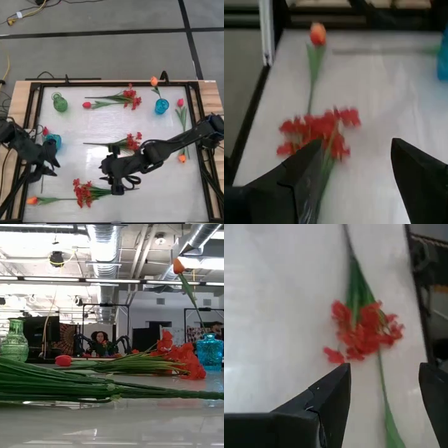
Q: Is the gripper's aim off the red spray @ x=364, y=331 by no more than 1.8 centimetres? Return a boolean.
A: False
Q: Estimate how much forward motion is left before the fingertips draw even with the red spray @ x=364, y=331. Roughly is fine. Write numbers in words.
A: Nineteen centimetres
